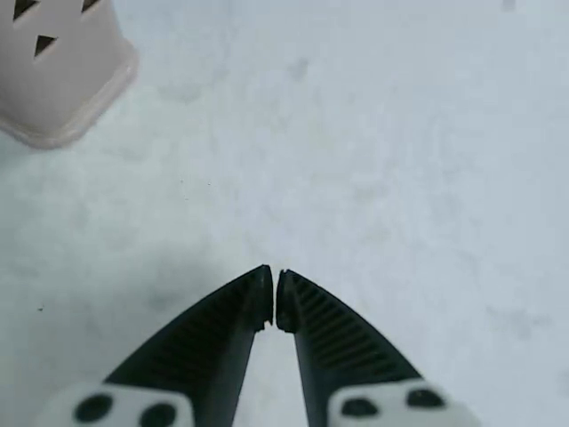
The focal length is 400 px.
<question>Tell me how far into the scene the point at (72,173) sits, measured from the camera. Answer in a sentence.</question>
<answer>The point at (72,173) has a depth from the camera of 0.177 meters.</answer>
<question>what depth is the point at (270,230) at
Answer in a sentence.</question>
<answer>The point at (270,230) is at a depth of 0.178 meters.</answer>
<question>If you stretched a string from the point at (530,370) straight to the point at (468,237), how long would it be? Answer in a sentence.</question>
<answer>A string stretched from the point at (530,370) to the point at (468,237) would measure 0.060 meters.</answer>
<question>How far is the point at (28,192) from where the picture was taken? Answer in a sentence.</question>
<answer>The distance between the lens and the point at (28,192) is 0.172 meters.</answer>
